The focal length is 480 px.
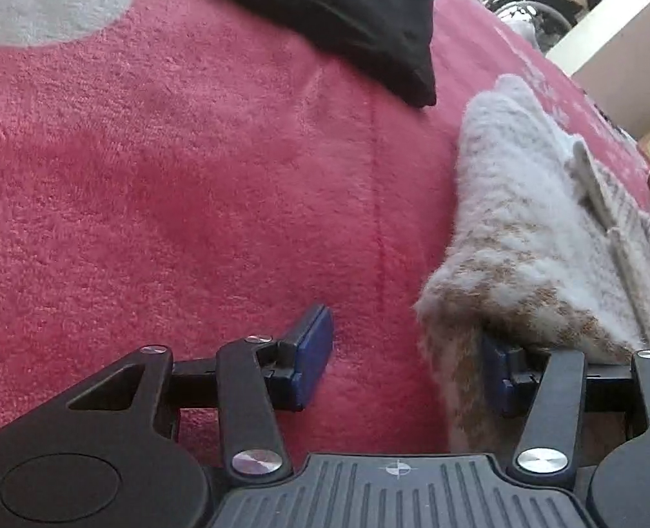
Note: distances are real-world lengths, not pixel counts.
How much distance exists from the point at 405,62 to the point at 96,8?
19.4 centimetres

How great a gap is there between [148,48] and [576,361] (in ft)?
0.650

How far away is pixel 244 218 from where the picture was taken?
0.173 metres

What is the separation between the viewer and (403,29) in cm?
31.8

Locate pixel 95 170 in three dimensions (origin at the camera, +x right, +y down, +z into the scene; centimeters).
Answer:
(-7.6, -2.8, 14.3)

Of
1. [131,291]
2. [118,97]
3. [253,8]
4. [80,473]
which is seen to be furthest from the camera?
[253,8]

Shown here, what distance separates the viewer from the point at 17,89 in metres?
0.135

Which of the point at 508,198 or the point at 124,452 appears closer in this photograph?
the point at 124,452

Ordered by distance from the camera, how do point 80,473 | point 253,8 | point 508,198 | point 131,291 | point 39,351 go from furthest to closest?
1. point 253,8
2. point 508,198
3. point 131,291
4. point 39,351
5. point 80,473

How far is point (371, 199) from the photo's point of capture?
0.717 feet

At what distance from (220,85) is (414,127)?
0.430 feet

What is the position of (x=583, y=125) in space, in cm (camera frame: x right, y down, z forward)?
(36.5, -19.4, 59.1)

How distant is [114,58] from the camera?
0.171 metres

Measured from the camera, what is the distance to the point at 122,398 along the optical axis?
0.090m

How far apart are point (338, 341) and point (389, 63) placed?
19.6cm

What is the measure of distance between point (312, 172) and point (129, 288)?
3.97 inches

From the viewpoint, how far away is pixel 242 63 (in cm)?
21.7

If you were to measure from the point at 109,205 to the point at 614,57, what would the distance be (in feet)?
6.340

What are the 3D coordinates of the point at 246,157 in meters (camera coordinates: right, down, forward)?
(-0.032, -0.041, 0.187)

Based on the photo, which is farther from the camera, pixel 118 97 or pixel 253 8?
pixel 253 8

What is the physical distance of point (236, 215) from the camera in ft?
0.560

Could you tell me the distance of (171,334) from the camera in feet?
0.443
